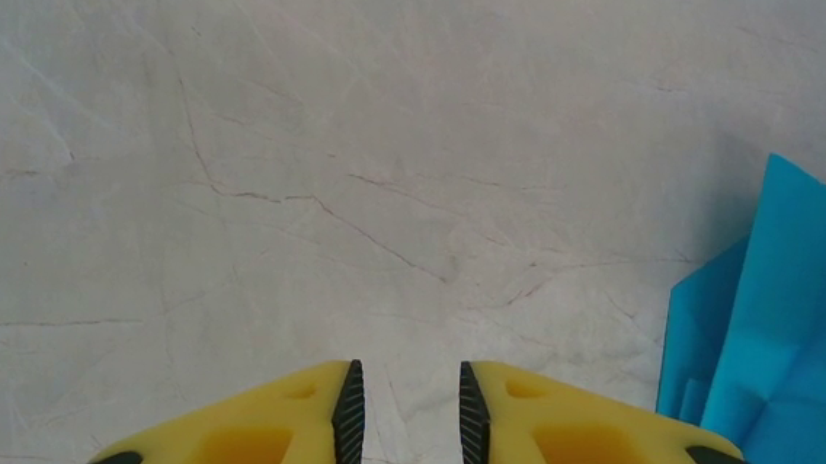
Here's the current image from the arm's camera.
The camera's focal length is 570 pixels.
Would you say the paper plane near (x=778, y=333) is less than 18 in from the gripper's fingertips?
Yep

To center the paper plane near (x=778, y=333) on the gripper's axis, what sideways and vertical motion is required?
6.2 in right; 3.6 in down

